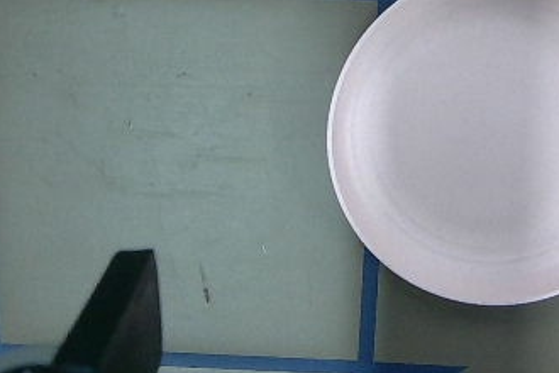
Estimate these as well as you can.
For alignment with the plate at (503, 134), would you move the gripper left or right?
A) left
B) right
B
